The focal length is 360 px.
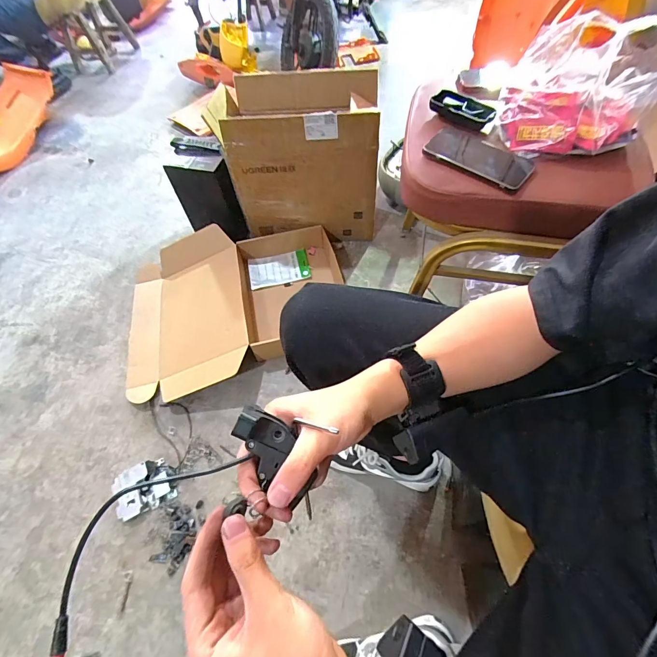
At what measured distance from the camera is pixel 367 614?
0.662m

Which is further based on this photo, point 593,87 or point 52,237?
point 52,237

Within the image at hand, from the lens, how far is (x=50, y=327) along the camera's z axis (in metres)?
1.028

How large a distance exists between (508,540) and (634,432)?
218 millimetres

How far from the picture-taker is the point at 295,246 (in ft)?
3.754

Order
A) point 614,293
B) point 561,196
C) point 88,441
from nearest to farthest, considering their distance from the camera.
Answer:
point 614,293 → point 561,196 → point 88,441

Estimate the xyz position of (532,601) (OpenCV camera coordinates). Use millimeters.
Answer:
(183, 245, 328)

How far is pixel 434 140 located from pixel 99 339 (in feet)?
3.171

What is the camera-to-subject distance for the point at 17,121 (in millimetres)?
1526

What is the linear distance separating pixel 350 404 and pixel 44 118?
6.556 feet

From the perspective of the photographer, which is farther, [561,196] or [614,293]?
[561,196]

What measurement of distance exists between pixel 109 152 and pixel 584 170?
5.603ft

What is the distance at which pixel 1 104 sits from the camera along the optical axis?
5.019 ft

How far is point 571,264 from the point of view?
0.335m

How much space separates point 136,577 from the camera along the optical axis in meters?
0.704

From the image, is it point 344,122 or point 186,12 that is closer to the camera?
point 344,122

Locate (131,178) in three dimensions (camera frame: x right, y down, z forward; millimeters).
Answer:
(-764, -581, 1397)

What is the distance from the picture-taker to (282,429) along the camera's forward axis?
263 mm

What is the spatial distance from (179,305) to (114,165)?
83.8 centimetres

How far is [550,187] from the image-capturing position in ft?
1.809

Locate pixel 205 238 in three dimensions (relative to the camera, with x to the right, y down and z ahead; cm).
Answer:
(-36.7, -26.8, 107.9)

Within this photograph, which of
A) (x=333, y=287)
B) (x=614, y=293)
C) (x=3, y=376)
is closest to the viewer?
(x=614, y=293)

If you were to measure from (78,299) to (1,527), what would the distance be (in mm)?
603
